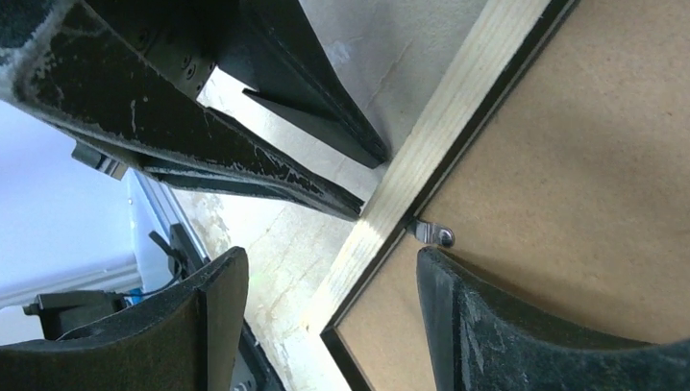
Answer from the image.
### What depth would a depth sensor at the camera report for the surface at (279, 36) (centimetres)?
Maybe 12.2 centimetres.

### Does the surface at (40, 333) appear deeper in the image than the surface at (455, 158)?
yes

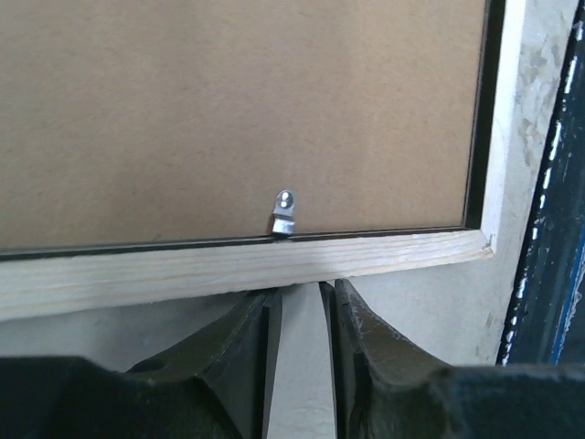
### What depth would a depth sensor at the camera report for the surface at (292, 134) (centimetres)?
Maybe 14.3 centimetres.

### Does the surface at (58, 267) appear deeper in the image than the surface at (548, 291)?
no

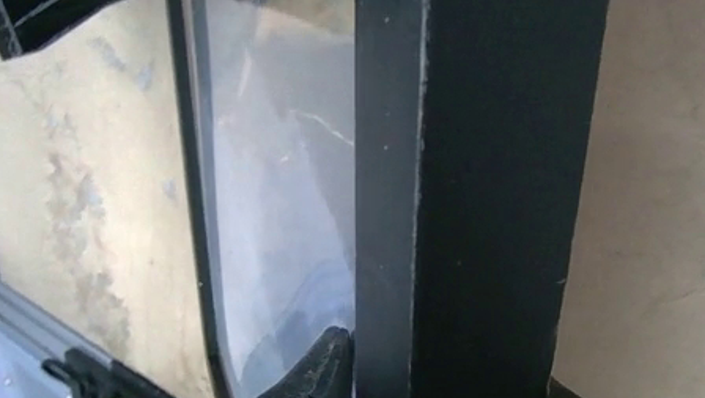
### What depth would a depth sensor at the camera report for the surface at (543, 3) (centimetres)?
Maybe 7.0 centimetres.

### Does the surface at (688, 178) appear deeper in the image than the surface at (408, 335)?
yes

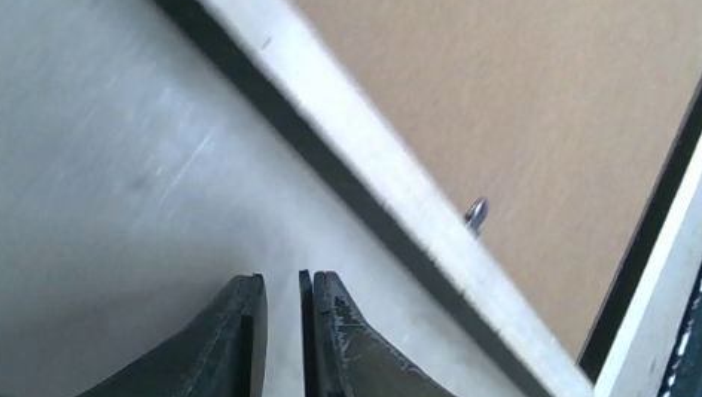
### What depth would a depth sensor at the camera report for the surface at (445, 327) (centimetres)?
Maybe 21.4 centimetres.

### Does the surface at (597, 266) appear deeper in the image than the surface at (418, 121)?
yes

